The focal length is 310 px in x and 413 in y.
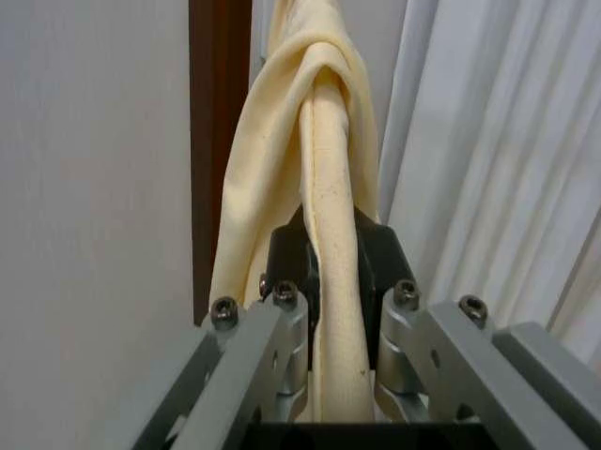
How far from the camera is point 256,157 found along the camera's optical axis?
0.472 ft

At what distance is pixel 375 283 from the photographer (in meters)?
0.095

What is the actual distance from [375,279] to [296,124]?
66 millimetres

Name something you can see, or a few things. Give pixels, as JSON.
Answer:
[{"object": "cream cloth", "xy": [331, 178]}]

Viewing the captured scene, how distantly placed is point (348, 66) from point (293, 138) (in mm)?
33

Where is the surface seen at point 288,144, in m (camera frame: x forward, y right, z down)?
(0.137, -0.004, -0.027)

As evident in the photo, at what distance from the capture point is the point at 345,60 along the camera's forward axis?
0.132 metres

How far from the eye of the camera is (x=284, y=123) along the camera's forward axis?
0.439 ft

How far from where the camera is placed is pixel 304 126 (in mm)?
125

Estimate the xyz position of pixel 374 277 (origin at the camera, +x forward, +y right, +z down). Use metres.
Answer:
(0.096, 0.024, 0.012)

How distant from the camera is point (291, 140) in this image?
0.137m

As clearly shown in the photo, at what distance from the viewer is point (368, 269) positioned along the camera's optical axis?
9.9 centimetres

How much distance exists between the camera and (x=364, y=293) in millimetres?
99
